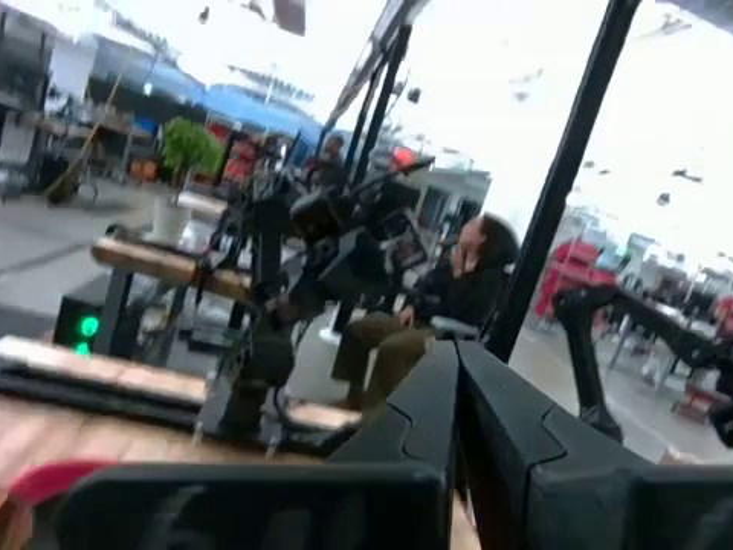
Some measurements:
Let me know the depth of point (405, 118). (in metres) Roughly 4.712 metres from the viewpoint.
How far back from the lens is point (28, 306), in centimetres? It's about 310.5 centimetres away.
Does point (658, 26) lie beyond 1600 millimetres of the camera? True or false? true
